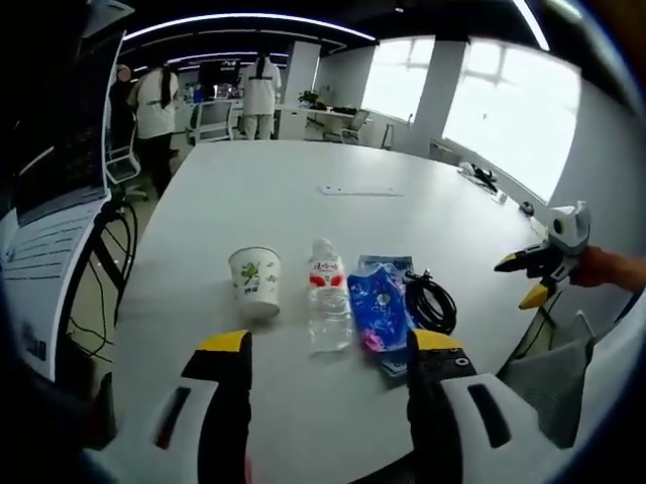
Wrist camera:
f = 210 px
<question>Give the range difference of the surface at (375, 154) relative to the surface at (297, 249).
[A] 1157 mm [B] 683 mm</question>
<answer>B</answer>
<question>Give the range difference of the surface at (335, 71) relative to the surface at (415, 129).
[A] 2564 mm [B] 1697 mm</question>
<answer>B</answer>
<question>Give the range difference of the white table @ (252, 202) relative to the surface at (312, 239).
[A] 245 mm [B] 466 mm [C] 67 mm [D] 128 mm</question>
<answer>C</answer>
